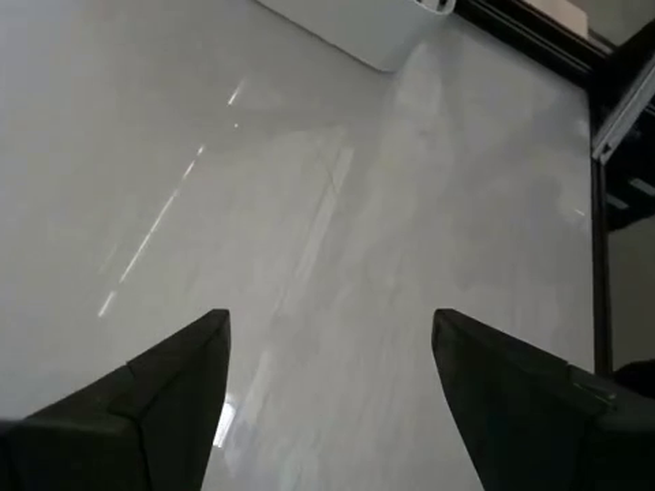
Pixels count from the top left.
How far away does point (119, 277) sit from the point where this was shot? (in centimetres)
27.1 cm
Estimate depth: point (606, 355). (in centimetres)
41.5 cm
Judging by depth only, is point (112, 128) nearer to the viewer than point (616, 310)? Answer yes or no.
yes
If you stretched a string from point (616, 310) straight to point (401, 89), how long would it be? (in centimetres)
34.8 cm
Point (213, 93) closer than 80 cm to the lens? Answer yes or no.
yes
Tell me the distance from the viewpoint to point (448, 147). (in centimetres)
44.3 cm
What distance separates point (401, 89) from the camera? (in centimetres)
44.9 cm
